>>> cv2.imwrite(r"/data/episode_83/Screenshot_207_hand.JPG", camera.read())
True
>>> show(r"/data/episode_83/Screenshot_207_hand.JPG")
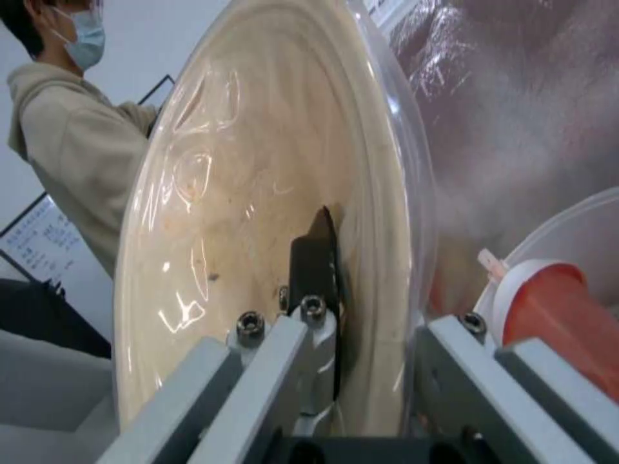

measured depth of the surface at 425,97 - 31.1cm
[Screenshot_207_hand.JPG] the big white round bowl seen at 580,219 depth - 29.6cm
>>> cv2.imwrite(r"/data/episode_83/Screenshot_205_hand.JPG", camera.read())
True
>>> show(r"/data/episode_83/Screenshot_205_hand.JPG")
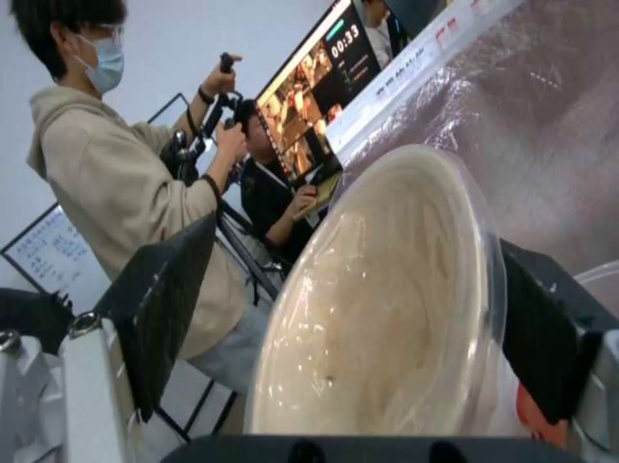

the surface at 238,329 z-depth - 104.4cm
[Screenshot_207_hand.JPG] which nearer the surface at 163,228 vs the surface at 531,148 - The surface at 163,228
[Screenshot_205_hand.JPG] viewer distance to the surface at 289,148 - 163.2cm
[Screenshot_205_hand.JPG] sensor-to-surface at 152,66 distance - 257.1cm
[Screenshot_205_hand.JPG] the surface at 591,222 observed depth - 30.0cm
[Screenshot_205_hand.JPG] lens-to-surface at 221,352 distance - 102.9cm
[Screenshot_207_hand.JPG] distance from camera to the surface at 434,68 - 30.0cm
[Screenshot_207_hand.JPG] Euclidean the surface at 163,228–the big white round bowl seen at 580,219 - 36.3cm
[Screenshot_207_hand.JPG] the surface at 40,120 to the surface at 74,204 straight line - 15.9cm
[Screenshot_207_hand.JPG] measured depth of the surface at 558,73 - 27.7cm
